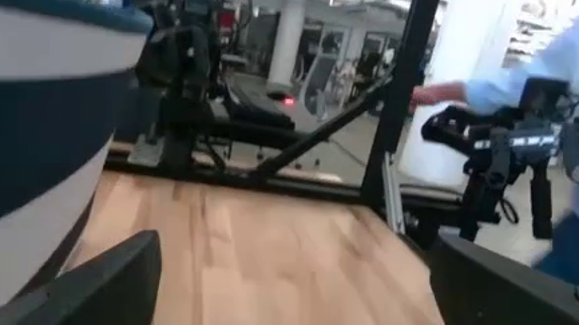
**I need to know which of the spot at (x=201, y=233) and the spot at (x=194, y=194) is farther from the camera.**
the spot at (x=194, y=194)

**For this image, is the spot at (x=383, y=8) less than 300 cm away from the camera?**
no

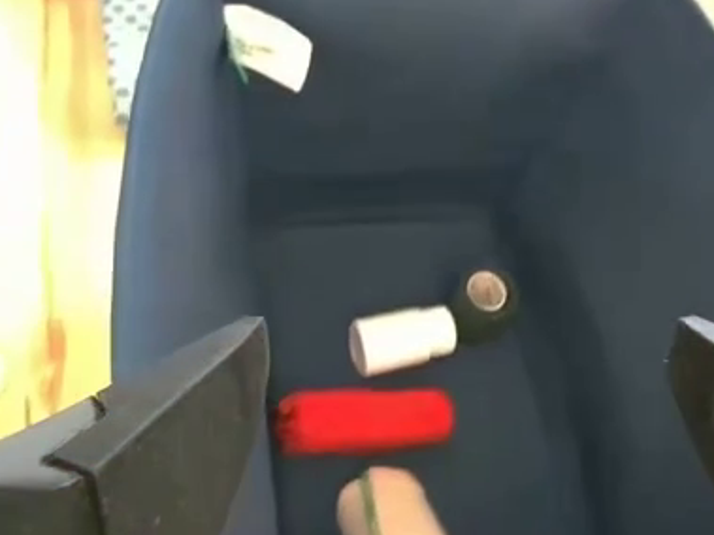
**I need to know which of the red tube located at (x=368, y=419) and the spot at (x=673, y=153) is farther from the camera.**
the red tube located at (x=368, y=419)

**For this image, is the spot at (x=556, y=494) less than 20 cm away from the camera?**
no

